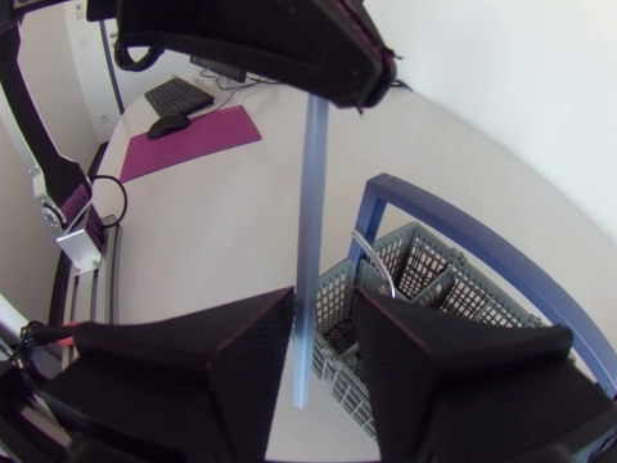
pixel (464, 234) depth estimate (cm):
13.0
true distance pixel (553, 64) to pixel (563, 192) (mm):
300
